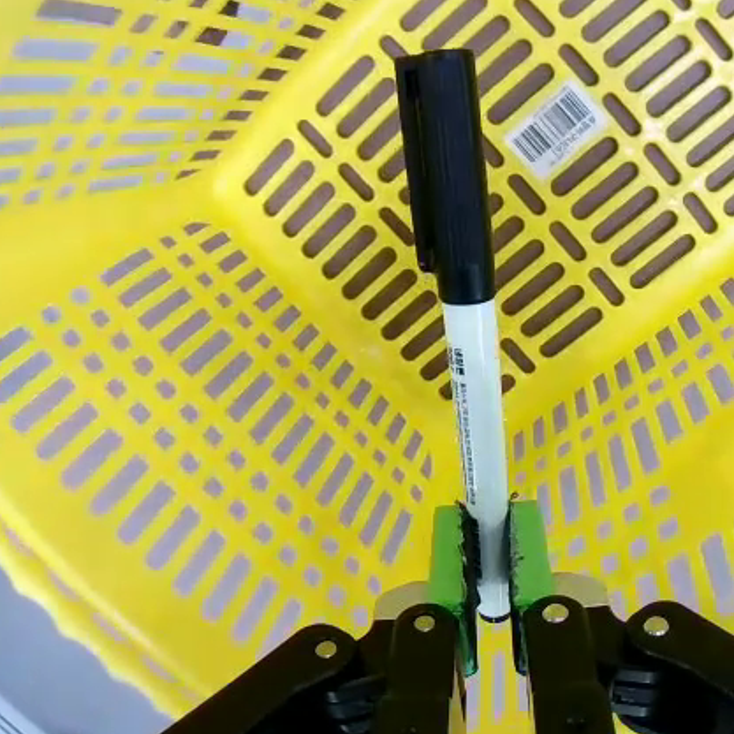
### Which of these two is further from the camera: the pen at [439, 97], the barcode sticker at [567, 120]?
The barcode sticker is further.

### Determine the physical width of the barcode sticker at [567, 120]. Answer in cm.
Best guess: 2.5 cm.

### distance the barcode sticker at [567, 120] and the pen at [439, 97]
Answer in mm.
Somewhere around 164 mm.

